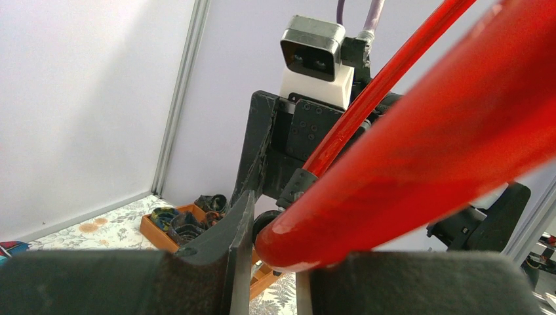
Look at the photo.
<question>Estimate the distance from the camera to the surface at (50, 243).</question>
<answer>617 mm</answer>
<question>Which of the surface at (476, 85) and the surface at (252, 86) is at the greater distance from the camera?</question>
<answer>the surface at (252, 86)</answer>
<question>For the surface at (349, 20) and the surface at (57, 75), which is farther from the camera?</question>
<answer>the surface at (349, 20)</answer>
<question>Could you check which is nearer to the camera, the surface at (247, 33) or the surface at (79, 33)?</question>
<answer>the surface at (79, 33)</answer>
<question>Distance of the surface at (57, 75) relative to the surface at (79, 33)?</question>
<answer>97 mm</answer>
